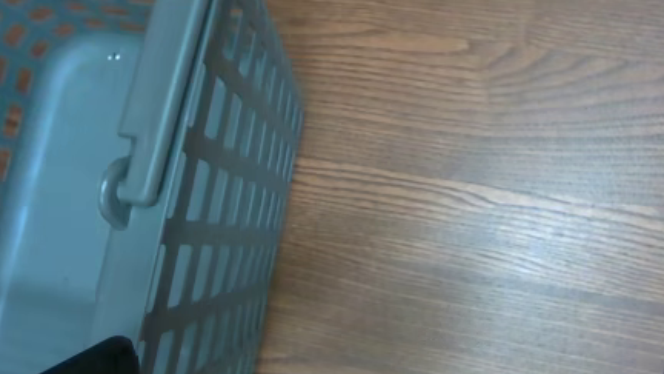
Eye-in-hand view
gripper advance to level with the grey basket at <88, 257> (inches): 11.2
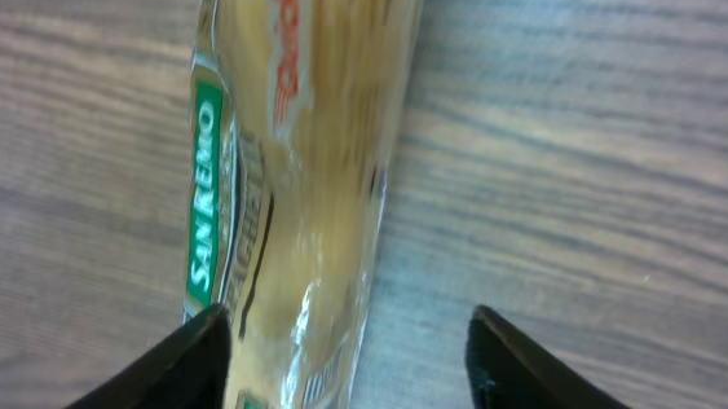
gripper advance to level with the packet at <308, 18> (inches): 0.9
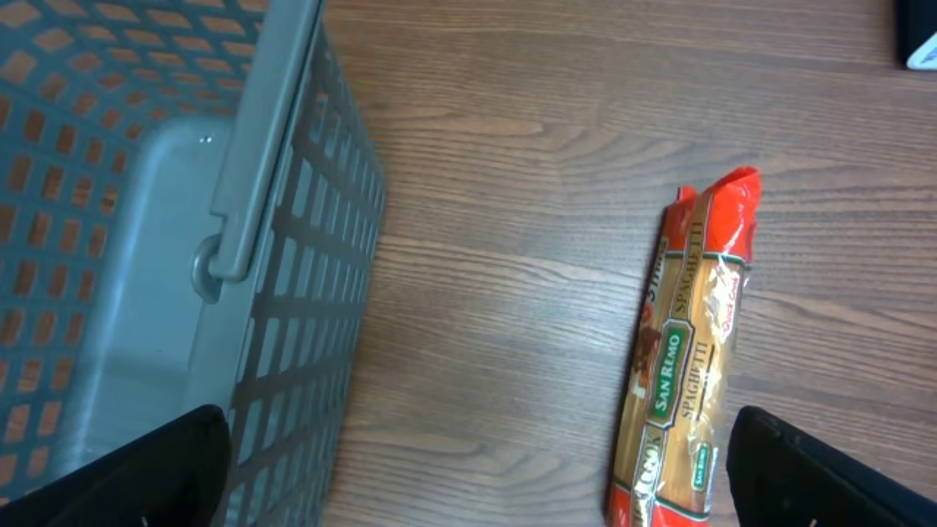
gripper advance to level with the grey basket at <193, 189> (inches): 14.1
